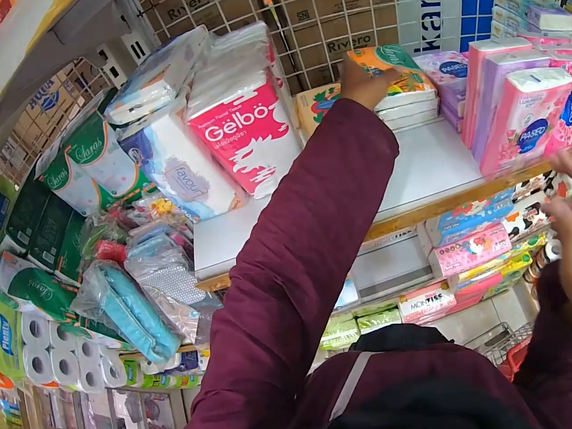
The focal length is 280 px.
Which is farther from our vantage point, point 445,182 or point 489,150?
point 445,182

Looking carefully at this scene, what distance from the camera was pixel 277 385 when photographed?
0.200 metres

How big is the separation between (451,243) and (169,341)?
728 mm

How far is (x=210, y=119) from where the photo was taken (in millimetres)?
267

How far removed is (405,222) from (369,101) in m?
0.156

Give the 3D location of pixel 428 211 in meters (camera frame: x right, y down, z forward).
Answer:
(0.177, -0.003, 0.313)

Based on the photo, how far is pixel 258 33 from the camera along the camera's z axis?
344 millimetres

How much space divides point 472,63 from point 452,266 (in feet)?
1.573

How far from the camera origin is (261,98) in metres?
0.262

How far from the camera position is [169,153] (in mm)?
299

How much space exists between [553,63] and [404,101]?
8.76 inches

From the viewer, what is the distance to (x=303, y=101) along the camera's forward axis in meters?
0.457

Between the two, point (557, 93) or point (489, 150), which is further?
point (489, 150)

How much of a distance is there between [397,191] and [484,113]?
0.151 m

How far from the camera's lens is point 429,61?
1.181ft

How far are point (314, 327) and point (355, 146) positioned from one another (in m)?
0.193

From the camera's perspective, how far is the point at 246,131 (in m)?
0.291

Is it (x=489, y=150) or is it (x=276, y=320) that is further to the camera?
(x=489, y=150)

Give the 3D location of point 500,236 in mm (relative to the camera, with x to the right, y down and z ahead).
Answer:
(520, 57, 524)

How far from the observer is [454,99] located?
0.306 m

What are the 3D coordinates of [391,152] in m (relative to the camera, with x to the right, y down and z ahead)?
(0.121, -0.073, 0.297)

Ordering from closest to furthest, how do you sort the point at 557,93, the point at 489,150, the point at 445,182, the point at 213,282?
the point at 557,93, the point at 489,150, the point at 445,182, the point at 213,282

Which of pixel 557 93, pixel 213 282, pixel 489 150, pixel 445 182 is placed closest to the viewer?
pixel 557 93
